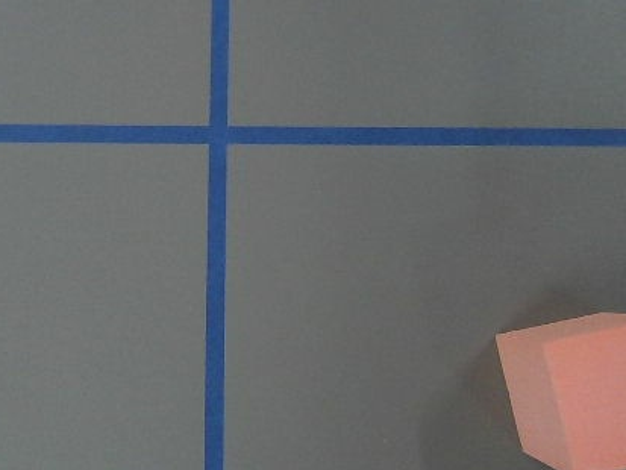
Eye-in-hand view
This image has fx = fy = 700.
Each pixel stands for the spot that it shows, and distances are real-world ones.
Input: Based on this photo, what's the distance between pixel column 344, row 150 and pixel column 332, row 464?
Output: 16.6 cm
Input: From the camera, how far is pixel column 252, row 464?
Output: 36.9 cm
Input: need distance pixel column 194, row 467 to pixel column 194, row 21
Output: 23.8 cm
